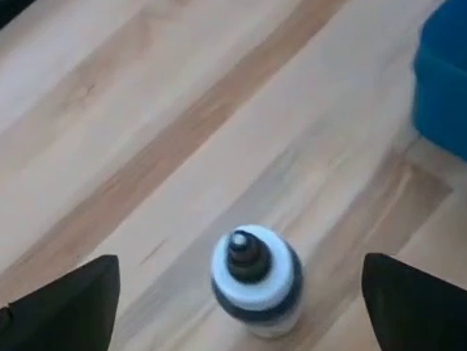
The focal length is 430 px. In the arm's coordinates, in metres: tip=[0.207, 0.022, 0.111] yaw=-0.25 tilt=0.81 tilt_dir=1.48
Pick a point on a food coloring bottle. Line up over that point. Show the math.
Food coloring bottle: pixel (255, 280)
Going straight down, the gripper lands at: (254, 304)
Offset right in the image ≈ 0.001 m
Offset up in the image ≈ 0.007 m
Image right, in the arm's axes = (cos(yaw), sin(yaw)) = (cos(-0.25), sin(-0.25)) = (0.969, -0.247)
Image up, in the arm's axes = (-sin(yaw), cos(yaw)) = (0.247, 0.969)
Move = offset right × image right + offset up × image up = 0.001 × (0.969, -0.247) + 0.007 × (0.247, 0.969) = (0.003, 0.007) m
Goal = tip + move = (0.207, 0.022) + (0.003, 0.007) = (0.210, 0.029) m
Length of the move = √(0.003² + 0.007²) = 0.008 m
Lined up already (within 0.02 m)? 0.008 < 0.02, so yes
